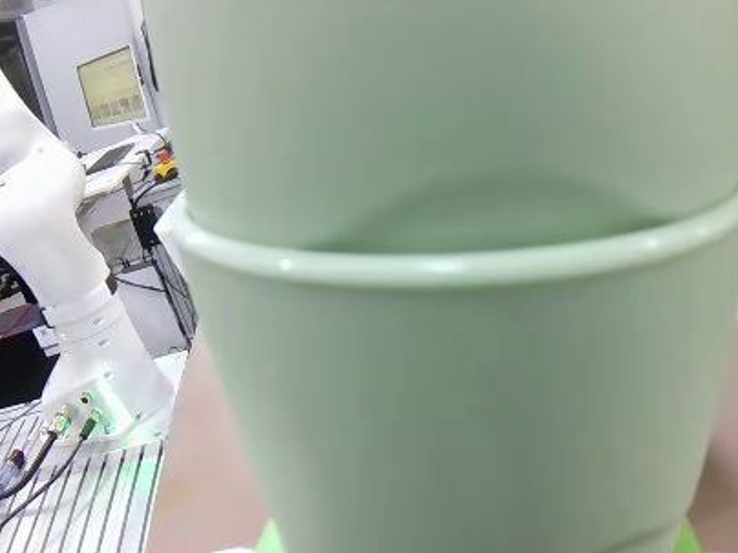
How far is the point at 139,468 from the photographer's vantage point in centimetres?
81.5

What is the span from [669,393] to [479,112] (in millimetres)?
38

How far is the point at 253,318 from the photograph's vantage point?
67 millimetres

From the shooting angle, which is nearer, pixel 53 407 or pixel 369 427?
pixel 369 427

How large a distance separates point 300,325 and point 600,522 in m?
0.043

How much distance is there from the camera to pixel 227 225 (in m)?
0.066

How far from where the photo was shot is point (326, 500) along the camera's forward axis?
0.251 feet

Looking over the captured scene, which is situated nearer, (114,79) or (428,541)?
(428,541)

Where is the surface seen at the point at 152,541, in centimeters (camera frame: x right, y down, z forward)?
(-18.1, 21.3, 48.4)

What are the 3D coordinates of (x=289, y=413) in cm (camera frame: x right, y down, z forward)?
(-0.9, 1.5, 7.2)

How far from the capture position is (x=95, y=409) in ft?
2.846

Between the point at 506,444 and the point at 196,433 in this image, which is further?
the point at 196,433

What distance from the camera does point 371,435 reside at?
0.067 metres

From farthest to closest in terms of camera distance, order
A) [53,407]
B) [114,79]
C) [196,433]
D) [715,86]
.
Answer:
1. [114,79]
2. [53,407]
3. [196,433]
4. [715,86]

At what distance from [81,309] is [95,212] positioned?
6.098 ft

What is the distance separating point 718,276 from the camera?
0.205 feet

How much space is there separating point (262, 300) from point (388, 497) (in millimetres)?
26

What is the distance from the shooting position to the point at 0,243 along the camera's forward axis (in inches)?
28.37

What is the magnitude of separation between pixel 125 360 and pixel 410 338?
908 mm

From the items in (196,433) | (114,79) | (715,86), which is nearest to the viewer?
(715,86)

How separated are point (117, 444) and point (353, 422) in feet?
2.938

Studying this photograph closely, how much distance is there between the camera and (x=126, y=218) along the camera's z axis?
2501 millimetres

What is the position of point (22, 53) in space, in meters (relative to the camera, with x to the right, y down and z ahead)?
(-2.157, -1.365, 3.493)
